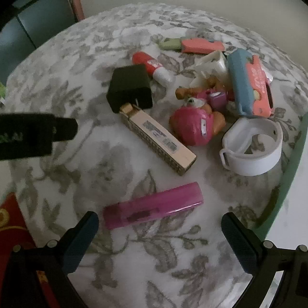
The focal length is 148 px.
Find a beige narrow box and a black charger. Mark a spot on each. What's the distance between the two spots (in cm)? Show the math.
Beige narrow box: pixel (158, 139), depth ≈ 11.4 cm
Black charger: pixel (130, 88), depth ≈ 11.8 cm
Offset in the image plane ≈ 5.5 cm
Depth offset = 11.8 - 11.4 = 0.4 cm
Total distance = √(offset in the image plane² + depth offset²) = √(5.5² + 0.4²) = 5.5 cm
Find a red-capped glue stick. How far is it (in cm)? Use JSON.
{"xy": [153, 65], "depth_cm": 14.1}
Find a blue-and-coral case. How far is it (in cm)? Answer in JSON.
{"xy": [249, 86], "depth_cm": 9.3}
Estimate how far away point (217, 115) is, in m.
0.11
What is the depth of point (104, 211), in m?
0.11
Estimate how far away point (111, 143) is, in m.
0.14
